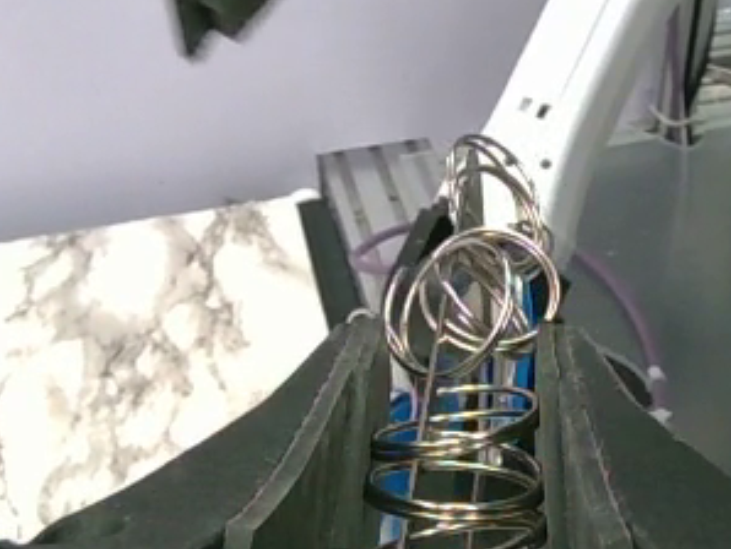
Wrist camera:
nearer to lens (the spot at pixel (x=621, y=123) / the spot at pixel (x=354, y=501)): the spot at pixel (x=354, y=501)
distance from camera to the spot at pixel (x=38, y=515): 54.8 cm
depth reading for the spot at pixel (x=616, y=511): 7.6 cm
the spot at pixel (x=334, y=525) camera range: 9.8 cm
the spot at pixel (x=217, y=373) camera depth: 61.8 cm
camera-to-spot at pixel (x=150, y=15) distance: 68.2 cm
